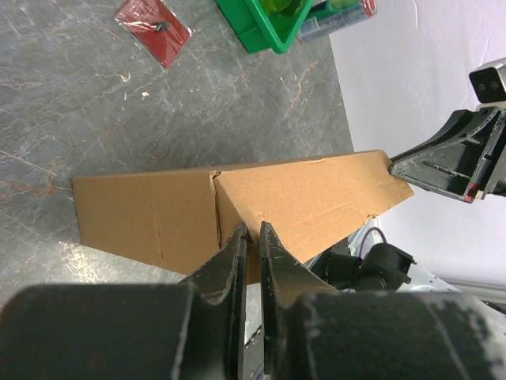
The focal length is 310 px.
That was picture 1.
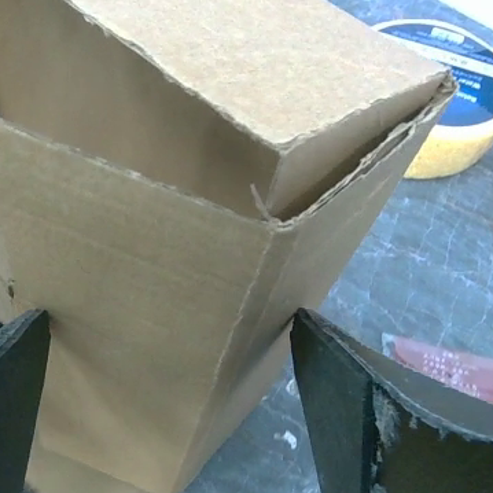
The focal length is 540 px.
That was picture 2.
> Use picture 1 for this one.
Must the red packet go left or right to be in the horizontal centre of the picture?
right
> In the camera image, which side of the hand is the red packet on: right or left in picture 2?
right
